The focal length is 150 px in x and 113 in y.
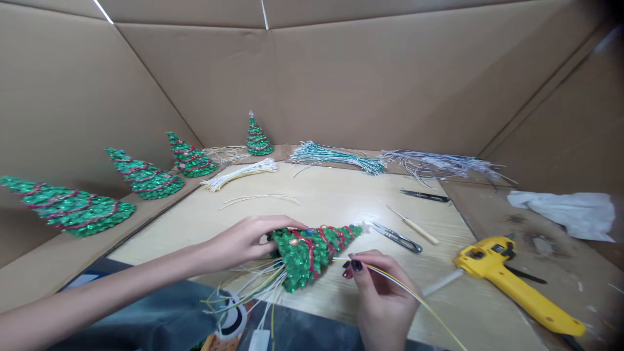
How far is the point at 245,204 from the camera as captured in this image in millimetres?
379

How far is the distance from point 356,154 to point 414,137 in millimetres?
243

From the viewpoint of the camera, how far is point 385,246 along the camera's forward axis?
11.00 inches

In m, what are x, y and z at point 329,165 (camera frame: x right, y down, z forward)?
(0.064, -0.051, 0.515)

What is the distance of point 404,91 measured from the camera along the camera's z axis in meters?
0.562

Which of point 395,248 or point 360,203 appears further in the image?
point 360,203

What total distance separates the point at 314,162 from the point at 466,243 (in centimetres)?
44.0

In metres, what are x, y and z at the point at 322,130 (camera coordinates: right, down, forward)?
(0.050, -0.248, 0.618)

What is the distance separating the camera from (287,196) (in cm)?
40.0

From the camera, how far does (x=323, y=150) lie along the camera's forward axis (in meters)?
0.577

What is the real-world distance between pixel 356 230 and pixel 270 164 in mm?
372

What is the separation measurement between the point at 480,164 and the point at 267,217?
66.9 centimetres

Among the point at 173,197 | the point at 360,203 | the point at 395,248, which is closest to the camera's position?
the point at 395,248

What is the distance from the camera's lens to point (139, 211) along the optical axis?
36.2 cm

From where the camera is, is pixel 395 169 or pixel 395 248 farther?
pixel 395 169

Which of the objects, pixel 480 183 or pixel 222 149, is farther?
pixel 222 149

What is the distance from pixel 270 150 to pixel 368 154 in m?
0.380

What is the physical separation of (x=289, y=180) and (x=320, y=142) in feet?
0.943

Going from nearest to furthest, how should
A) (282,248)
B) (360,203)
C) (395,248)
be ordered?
1. (282,248)
2. (395,248)
3. (360,203)

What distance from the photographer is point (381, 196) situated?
388mm

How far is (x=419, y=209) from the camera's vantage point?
34.6cm

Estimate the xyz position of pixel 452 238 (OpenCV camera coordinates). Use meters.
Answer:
(0.269, 0.156, 0.288)

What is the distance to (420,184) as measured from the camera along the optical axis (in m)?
0.424
